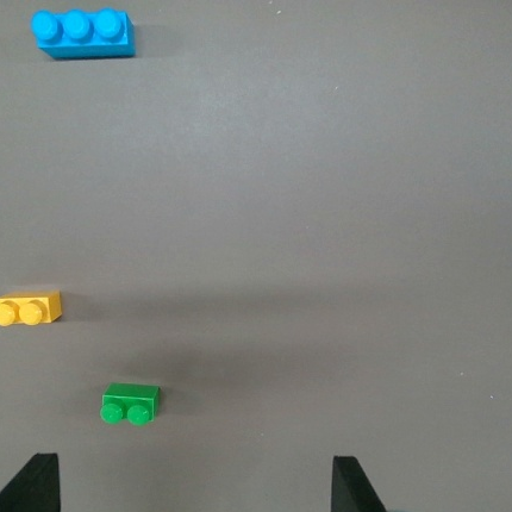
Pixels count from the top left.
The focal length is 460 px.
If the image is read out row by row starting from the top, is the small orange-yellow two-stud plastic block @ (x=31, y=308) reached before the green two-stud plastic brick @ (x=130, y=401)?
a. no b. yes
b. yes
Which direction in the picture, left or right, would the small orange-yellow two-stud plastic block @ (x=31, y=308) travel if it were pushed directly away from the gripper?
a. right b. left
b. left
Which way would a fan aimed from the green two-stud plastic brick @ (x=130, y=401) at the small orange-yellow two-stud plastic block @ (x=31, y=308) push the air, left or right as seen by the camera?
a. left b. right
a. left
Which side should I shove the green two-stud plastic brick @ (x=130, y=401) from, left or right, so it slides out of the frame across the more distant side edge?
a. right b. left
b. left
